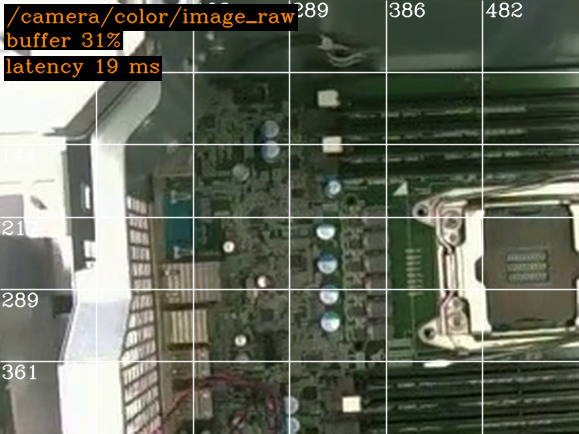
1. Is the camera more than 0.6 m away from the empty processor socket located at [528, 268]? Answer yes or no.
No
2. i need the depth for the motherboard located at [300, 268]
0.358 m
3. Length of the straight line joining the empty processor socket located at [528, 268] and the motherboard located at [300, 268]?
0.104 m
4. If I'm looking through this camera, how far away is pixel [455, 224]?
0.352 m
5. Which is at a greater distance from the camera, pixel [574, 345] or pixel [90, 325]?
Pixel [574, 345]
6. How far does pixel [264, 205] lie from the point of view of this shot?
0.362 m
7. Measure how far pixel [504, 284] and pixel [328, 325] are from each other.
0.083 m
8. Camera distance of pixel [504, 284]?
0.350 m
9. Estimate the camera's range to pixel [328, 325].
0.348 m
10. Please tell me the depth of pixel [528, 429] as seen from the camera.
0.346 m
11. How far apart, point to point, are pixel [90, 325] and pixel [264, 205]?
0.154 m
